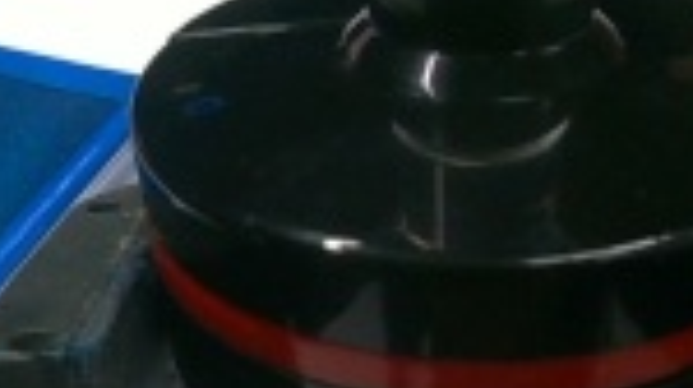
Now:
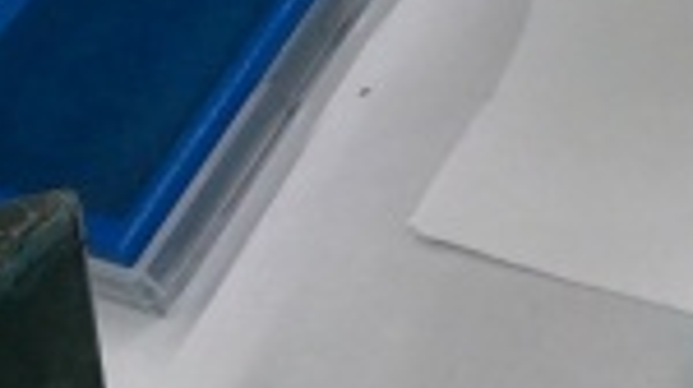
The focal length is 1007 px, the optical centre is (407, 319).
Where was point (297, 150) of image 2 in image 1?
out of view
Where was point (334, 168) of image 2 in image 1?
out of view
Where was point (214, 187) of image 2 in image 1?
out of view
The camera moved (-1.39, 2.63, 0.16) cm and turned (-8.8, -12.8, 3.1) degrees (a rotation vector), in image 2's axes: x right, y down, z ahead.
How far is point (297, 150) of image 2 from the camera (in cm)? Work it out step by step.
Match in image 1: out of view, so can't triangulate
Estimated depth ≈ 21.1 cm
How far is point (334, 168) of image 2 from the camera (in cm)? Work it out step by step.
Match in image 1: out of view, so can't triangulate
Estimated depth ≈ 20.6 cm
